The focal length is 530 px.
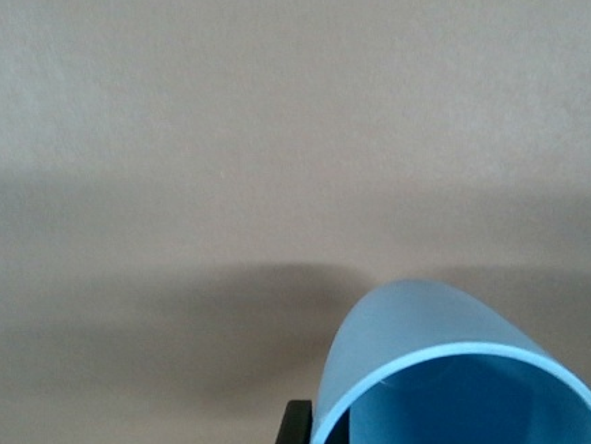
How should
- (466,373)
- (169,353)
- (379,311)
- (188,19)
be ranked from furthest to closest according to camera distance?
(169,353) → (188,19) → (466,373) → (379,311)

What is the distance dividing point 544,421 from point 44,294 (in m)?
0.239

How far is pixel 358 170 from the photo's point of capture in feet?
0.887

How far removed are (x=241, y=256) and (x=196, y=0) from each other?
0.407ft

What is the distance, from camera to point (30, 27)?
0.260 m

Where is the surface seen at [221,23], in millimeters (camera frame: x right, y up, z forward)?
(-34, 94, 261)

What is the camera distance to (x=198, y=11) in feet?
0.853

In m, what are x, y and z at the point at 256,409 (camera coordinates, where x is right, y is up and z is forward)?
(-0.021, -0.103, 0.287)

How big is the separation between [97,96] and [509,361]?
22.1cm

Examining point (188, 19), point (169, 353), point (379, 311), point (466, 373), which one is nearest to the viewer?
point (379, 311)

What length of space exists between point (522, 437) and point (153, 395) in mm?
194

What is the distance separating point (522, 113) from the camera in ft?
0.877

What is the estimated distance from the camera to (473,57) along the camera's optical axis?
263 millimetres

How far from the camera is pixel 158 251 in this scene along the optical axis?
275 mm

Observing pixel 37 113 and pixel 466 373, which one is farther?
pixel 37 113

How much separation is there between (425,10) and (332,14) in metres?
0.046

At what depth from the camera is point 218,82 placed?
0.264m

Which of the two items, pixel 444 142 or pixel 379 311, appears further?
pixel 444 142

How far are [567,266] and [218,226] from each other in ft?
0.625

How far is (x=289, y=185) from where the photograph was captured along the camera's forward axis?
0.271 m

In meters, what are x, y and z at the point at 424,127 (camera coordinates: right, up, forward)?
(0.066, 0.048, 0.268)

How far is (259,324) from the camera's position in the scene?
280mm

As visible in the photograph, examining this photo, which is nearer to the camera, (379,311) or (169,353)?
(379,311)
